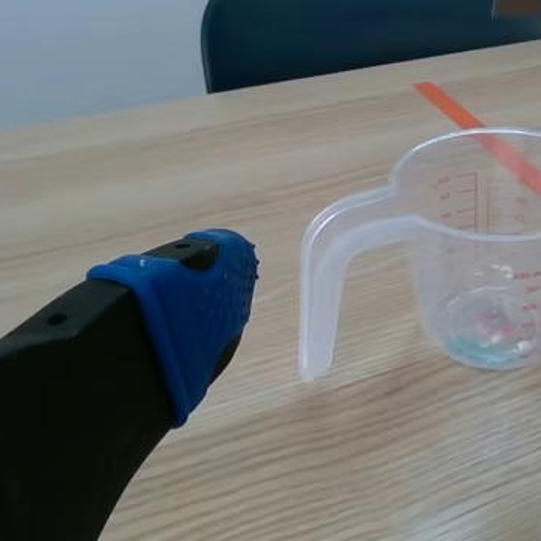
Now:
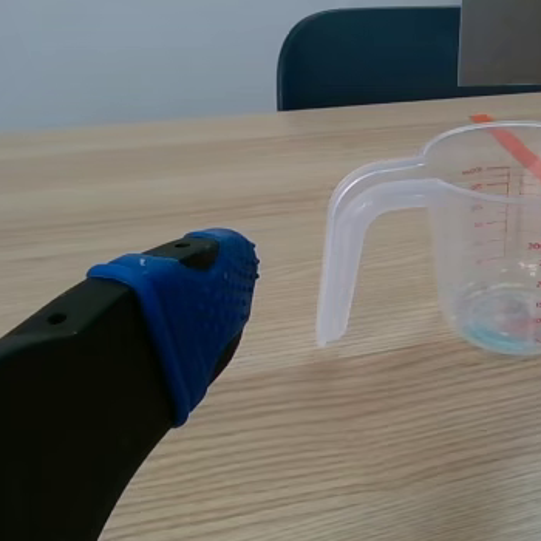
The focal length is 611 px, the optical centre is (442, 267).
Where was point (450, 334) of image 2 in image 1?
[433, 350]
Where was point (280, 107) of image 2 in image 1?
[210, 87]
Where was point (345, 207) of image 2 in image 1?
[322, 251]
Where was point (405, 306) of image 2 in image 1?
[383, 322]
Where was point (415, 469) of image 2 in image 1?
[423, 506]
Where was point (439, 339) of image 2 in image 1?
[423, 356]
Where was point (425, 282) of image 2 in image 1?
[399, 291]
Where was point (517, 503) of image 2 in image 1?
[526, 529]
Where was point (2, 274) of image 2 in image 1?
out of view
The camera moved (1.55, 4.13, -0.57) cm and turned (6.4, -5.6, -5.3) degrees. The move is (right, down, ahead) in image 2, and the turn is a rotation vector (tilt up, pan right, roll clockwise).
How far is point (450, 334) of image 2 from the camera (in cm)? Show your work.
Match in image 1: (433, 350)
Lens distortion: small
Without the rotation = (433, 350) rotated by (-6.4, 5.6, 5.3) degrees = (482, 423)
Parallax in y = 423 - 334 = 89 px
Pixels from centre = 423 - 267 = 156 px
Depth = (focal length * move down - pixels from centre * move ahead) / parallax = (611 * 4.13 - 156 * (-0.57)) / 89 = (2523.43 - (-88.92)) / 89 = 2612.35 / 89 = 29.4 cm
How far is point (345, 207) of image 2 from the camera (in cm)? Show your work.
Match in image 1: (322, 251)
Lens distortion: small
Without the rotation = (322, 251) rotated by (-6.4, 5.6, 5.3) degrees = (382, 311)
Parallax in y = 311 - 207 = 104 px
Pixels from centre = 311 - 267 = 44 px
Depth = (focal length * move down - pixels from centre * move ahead) / parallax = (611 * 4.13 - 44 * (-0.57)) / 104 = (2523.43 - (-25.08)) / 104 = 2548.51 / 104 = 24.5 cm
